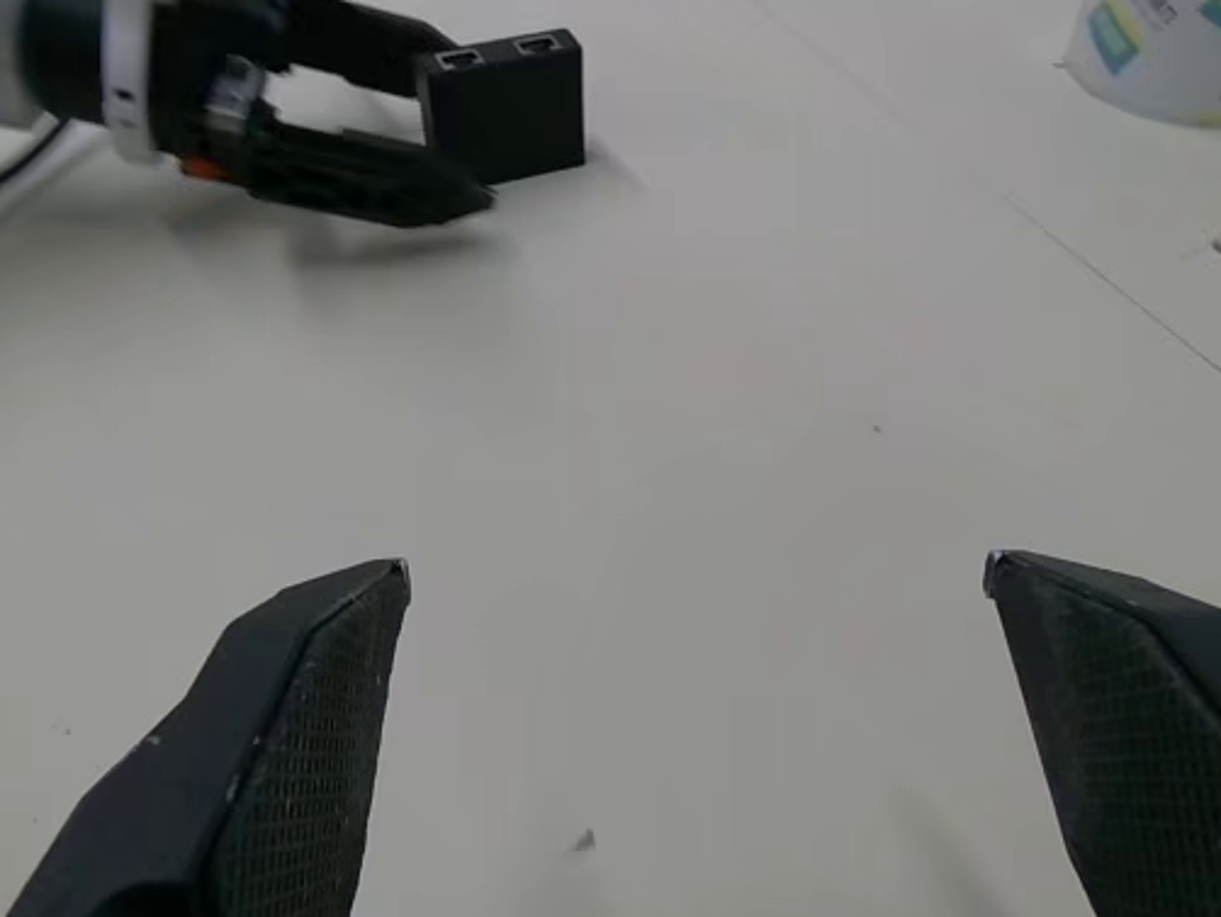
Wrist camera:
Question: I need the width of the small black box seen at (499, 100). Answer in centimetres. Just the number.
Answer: 5.1

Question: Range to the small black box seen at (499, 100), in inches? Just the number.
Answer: 11.8

